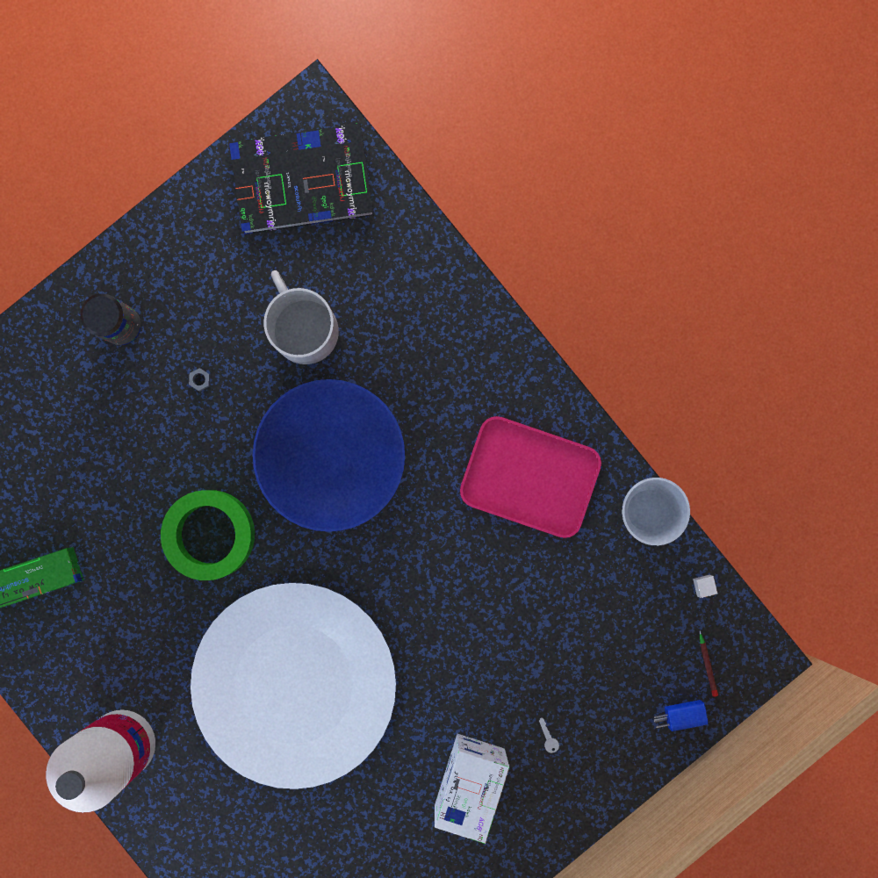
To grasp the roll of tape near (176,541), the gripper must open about 0.12 metres.
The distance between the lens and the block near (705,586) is 2.14 metres.
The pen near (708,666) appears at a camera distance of 2.16 metres.
